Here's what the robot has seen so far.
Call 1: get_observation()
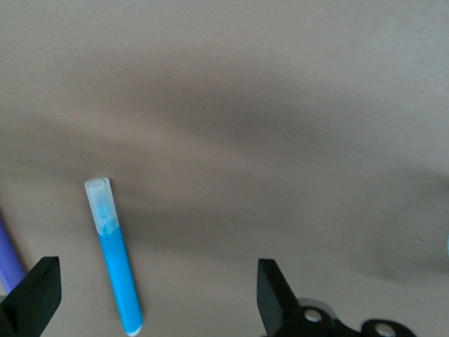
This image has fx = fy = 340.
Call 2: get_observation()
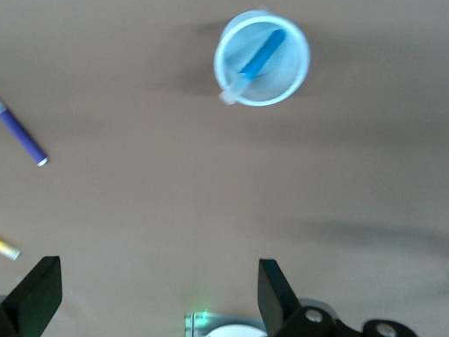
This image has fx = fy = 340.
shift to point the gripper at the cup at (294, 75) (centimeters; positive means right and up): +12.9, +11.1
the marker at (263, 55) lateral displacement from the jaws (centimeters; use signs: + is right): +10.0
